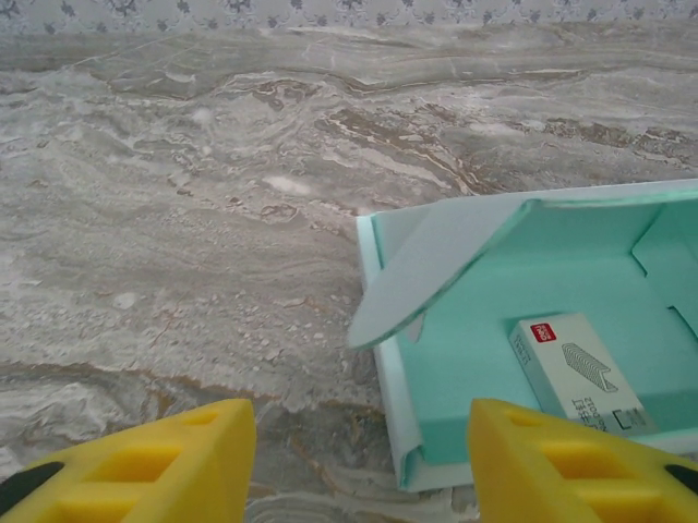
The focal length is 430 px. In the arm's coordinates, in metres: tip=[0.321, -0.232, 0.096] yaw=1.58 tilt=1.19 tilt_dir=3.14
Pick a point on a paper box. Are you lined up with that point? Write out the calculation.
Paper box: at (479, 349)
Going straight down, the gripper lands at: (354, 511)
Error right in the picture ≈ 0.056 m
Error up in the picture ≈ 0.063 m
Picture right, in the arm's axes = (cos(yaw), sin(yaw)) = (cos(1.58), sin(1.58)) = (-0.009, 1.000)
Picture up, in the arm's axes = (-sin(yaw), cos(yaw)) = (-1.000, -0.009)
Move = error right × picture right + error up × picture up = 0.056 × (-0.009, 1.000) + 0.063 × (-1.000, -0.009) = (-0.064, 0.055) m
Goal = tip + move = (0.321, -0.232) + (-0.064, 0.055) = (0.257, -0.177) m
Distance to move = √((-0.064)² + 0.055²) = 0.084 m
Lined up (within 0.02 m)? 0.084 ≥ 0.02, so no
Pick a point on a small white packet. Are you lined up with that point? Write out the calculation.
Small white packet: at (577, 373)
Going straight down, the gripper lands at: (354, 511)
Error right in the picture ≈ 0.087 m
Error up in the picture ≈ 0.044 m
Picture right, in the arm's axes = (cos(yaw), sin(yaw)) = (cos(1.58), sin(1.58)) = (-0.009, 1.000)
Picture up, in the arm's axes = (-sin(yaw), cos(yaw)) = (-1.000, -0.009)
Move = error right × picture right + error up × picture up = 0.087 × (-0.009, 1.000) + 0.044 × (-1.000, -0.009) = (-0.045, 0.087) m
Goal = tip + move = (0.321, -0.232) + (-0.045, 0.087) = (0.276, -0.145) m
Distance to move = √((-0.045)² + 0.087²) = 0.098 m
Lined up (within 0.02 m)? 0.098 ≥ 0.02, so no
